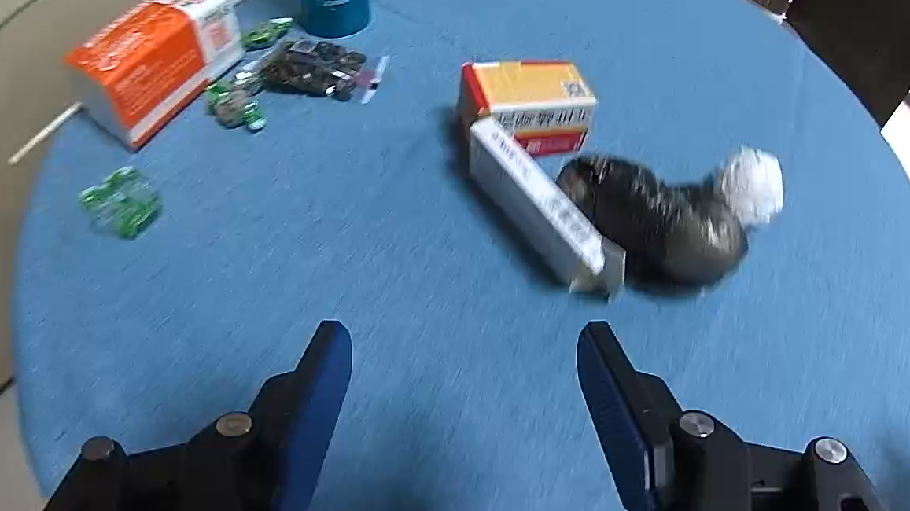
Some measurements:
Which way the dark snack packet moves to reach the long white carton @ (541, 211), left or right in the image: right.
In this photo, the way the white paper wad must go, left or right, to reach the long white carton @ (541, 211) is left.
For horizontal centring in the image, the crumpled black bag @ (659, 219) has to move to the left.
